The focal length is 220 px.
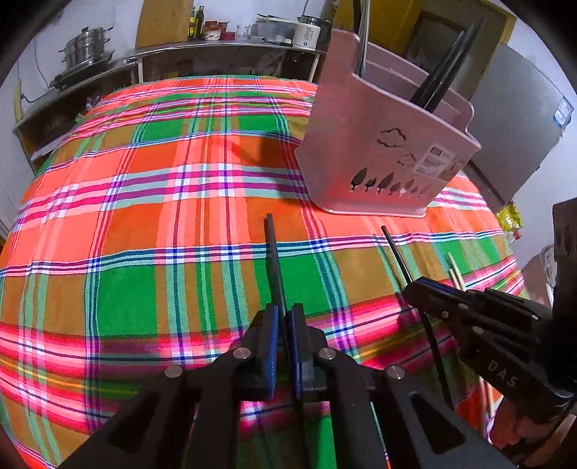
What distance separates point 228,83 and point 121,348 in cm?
44.9

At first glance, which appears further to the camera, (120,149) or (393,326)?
(120,149)

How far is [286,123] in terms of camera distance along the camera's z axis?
23.0cm

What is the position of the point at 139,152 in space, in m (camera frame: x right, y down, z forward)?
(-0.144, -0.098, 0.166)

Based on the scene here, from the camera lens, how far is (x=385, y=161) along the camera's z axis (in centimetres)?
14.4

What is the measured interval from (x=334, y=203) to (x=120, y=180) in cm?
18.9

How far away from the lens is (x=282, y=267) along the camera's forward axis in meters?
0.145

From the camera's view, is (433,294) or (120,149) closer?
(433,294)

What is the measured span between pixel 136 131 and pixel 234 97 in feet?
0.472

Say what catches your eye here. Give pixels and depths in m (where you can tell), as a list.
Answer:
- plaid tablecloth [162, 216]: 0.140 m
- black chopstick [273, 263]: 0.144 m
- steel pot [84, 47]
- pink utensil basket [382, 144]: 0.129 m
- grey fridge [519, 119]

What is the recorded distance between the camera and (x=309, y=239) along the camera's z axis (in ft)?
0.530

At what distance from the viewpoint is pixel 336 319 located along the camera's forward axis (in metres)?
0.135

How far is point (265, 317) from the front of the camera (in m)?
0.104

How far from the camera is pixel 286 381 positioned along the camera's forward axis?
0.109 meters

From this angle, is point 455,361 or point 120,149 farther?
point 120,149

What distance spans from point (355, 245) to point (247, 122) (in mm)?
180

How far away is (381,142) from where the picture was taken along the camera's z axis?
0.128 metres

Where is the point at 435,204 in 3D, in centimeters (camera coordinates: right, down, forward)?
(19.4, -6.2, 23.5)
